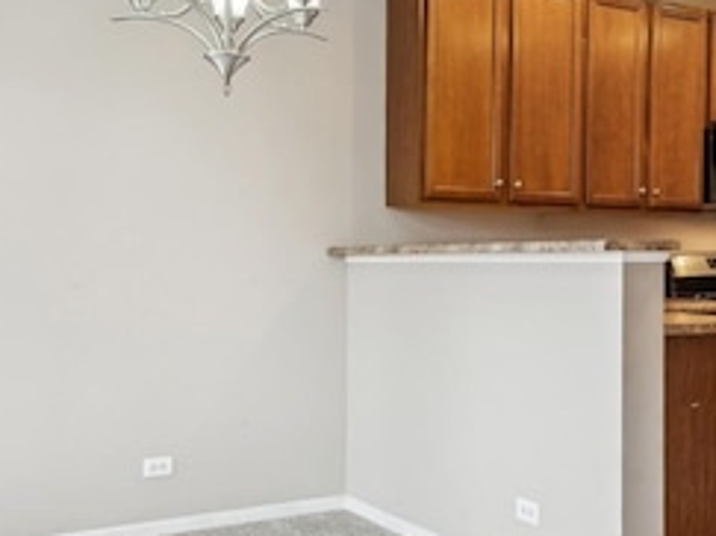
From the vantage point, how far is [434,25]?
4.35 meters

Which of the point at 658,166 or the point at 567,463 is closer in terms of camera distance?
the point at 567,463

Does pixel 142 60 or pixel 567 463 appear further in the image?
pixel 142 60

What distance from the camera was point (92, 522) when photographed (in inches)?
153

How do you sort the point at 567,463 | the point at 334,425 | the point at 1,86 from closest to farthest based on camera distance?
the point at 567,463 → the point at 1,86 → the point at 334,425

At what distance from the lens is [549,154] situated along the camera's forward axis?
4.65 meters

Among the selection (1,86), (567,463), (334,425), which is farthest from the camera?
(334,425)

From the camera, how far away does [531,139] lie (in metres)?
4.60

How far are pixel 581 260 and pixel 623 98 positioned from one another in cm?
208

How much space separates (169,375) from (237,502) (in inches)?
24.4

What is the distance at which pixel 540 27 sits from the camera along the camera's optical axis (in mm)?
4627

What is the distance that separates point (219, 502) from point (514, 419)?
1.42m

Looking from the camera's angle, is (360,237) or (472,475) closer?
(472,475)

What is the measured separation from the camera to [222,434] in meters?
4.15

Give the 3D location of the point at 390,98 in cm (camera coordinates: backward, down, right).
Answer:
(-453, -76, 15)

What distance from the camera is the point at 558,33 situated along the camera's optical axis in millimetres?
4673

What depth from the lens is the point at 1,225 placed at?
3.72m

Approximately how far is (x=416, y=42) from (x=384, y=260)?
0.98 m

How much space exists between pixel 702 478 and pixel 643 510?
0.32 meters

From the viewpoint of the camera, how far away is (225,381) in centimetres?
416

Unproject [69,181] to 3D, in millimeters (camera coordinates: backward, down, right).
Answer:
(-3837, -322, -1078)

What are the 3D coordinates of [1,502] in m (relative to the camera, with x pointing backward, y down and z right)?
(-3.72, 0.87, -1.31)

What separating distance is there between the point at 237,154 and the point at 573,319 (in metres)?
1.71
